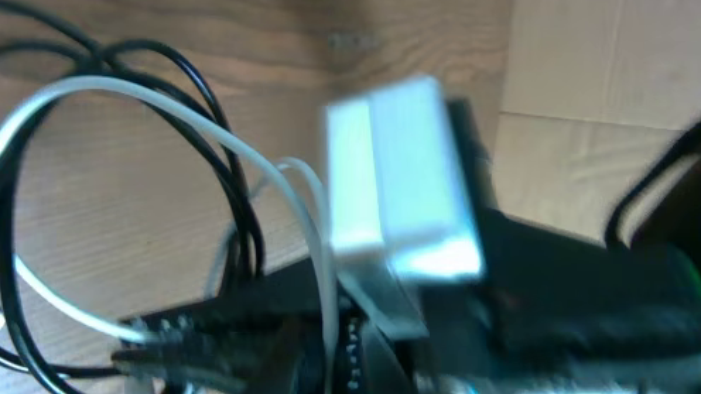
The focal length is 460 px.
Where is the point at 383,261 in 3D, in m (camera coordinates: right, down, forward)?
(0.005, 0.010, 0.073)

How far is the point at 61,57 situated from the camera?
22.7 cm

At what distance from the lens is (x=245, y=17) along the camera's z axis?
0.321 meters

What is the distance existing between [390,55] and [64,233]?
0.369 meters

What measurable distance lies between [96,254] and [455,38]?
0.538m

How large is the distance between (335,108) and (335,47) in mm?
345

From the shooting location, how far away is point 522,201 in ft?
2.920

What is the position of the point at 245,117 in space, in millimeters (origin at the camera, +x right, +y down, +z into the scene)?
(-80, -60, 343)

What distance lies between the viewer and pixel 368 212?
0.254 feet

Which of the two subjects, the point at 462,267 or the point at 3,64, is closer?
the point at 462,267

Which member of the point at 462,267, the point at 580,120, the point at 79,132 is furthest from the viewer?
the point at 580,120

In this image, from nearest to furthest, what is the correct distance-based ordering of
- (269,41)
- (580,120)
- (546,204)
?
(269,41) < (580,120) < (546,204)

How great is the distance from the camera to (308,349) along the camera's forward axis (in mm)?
82

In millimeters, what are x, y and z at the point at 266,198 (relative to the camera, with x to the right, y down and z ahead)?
(-71, 1, 382)

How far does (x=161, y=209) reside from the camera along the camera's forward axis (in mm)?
299

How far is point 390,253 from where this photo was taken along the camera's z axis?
2.87 inches

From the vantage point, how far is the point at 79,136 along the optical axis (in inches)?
9.59

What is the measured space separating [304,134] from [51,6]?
0.723ft

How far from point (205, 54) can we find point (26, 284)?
174mm

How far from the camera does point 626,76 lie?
0.746 m

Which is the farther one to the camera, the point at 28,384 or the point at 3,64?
the point at 28,384

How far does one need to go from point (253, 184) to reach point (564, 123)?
0.648 m

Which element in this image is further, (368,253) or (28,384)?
(28,384)
